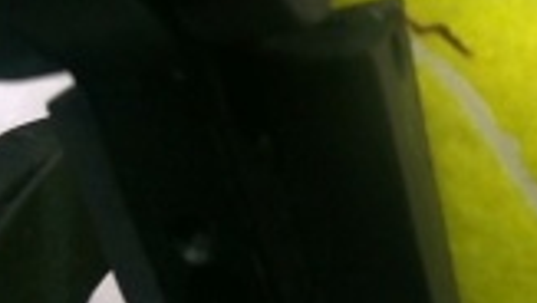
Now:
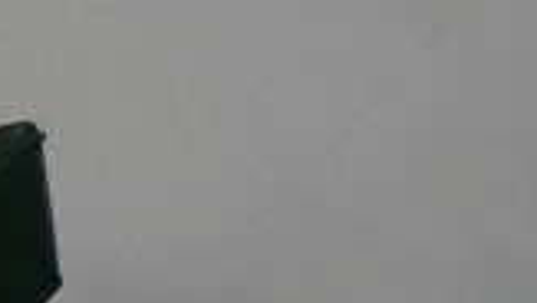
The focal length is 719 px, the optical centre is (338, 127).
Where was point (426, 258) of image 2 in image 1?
out of view
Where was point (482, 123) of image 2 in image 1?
out of view
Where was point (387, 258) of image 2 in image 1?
out of view
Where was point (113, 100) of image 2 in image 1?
out of view
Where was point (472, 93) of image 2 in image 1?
out of view
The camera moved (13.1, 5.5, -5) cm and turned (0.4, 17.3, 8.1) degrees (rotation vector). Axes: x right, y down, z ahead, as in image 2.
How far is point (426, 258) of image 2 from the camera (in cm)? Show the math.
Same point in image 1: out of view, so can't triangulate
Depth by eye ~ 16.3 cm
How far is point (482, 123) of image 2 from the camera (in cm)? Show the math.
Same point in image 1: out of view, so can't triangulate
Depth by eye ~ 19.9 cm
